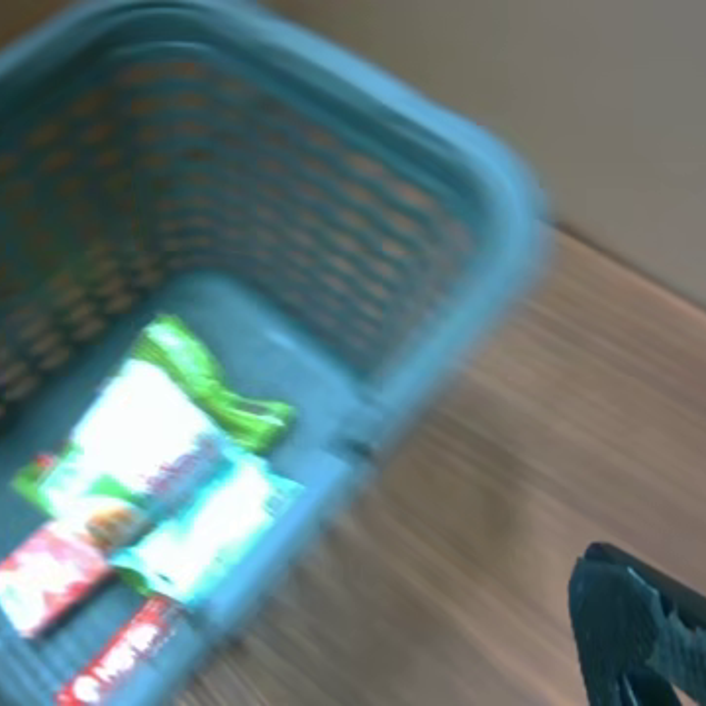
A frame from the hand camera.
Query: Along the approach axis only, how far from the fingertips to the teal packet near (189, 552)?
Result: 0.259 m
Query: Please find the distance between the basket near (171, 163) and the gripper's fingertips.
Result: 0.419 m
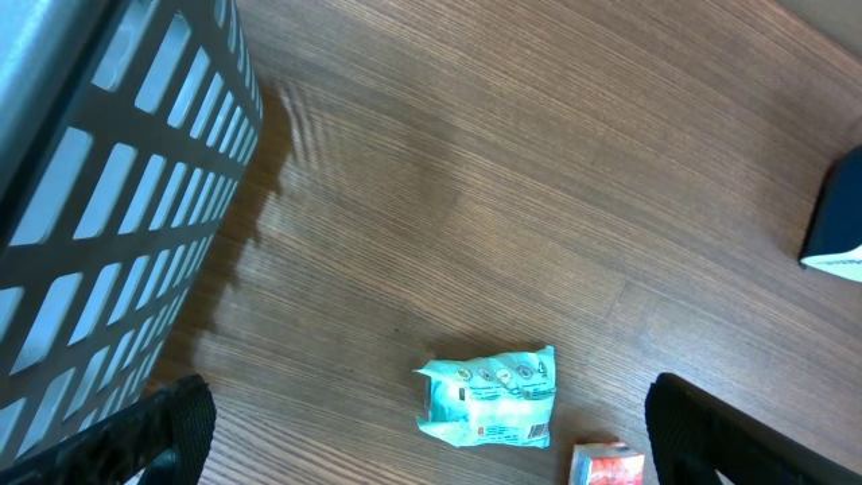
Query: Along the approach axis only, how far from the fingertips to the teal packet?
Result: 0.163 m
